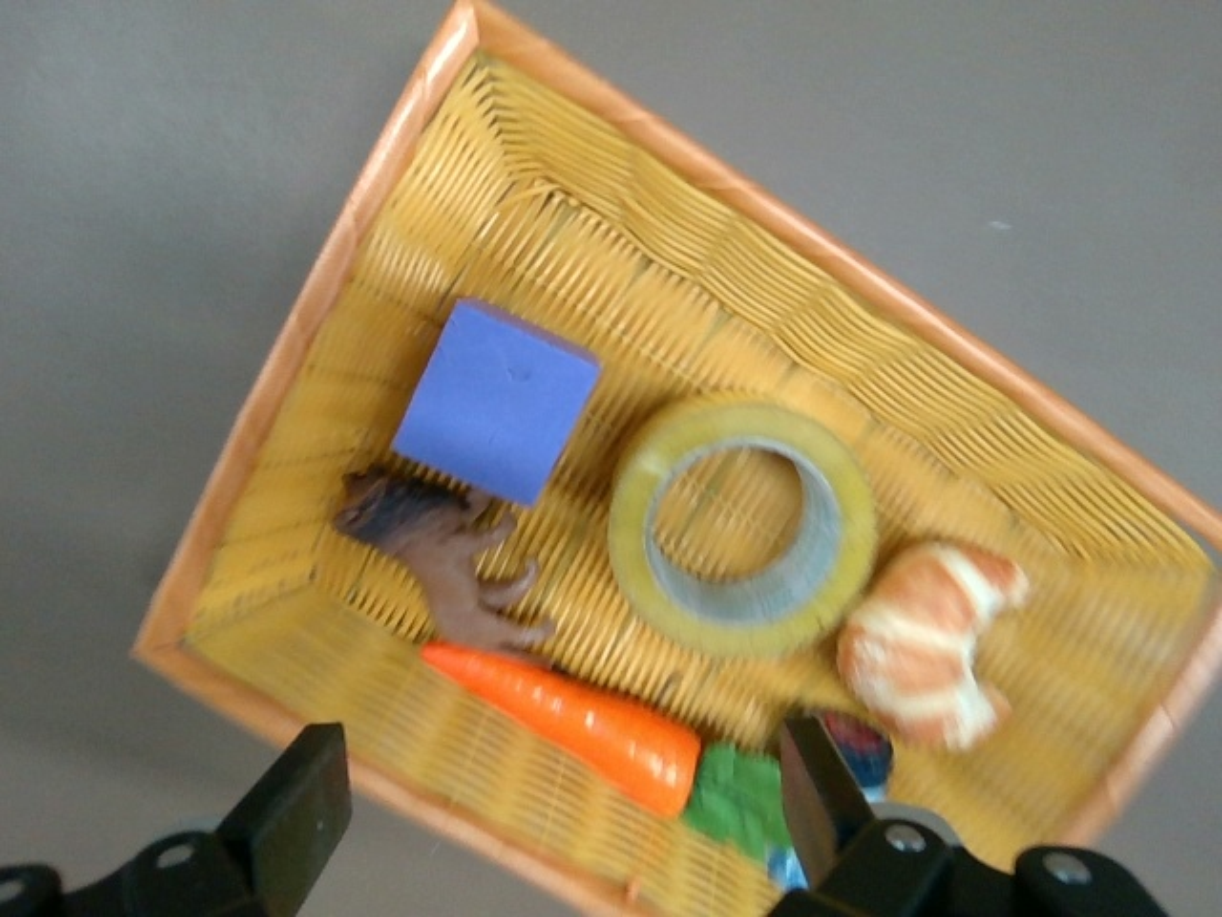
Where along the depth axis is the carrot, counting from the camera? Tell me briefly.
Its depth is about 342mm.
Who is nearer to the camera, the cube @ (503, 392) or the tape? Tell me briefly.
The cube sits closer.
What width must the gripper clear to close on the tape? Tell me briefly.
I'd say 110mm.
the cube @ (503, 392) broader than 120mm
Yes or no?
No.
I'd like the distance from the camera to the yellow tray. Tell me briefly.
314mm.
